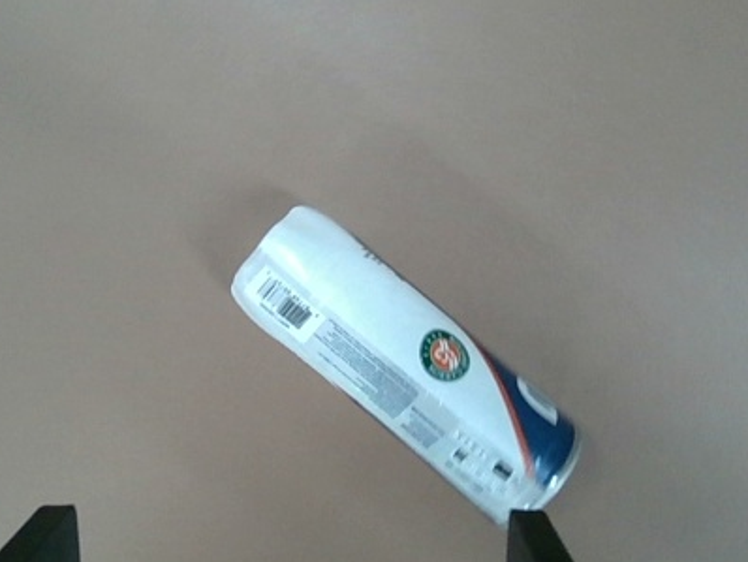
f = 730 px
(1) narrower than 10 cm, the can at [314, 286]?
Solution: yes
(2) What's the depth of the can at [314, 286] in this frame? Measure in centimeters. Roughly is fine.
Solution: 39 cm from the camera.
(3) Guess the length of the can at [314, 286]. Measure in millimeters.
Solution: It's about 211 mm long.
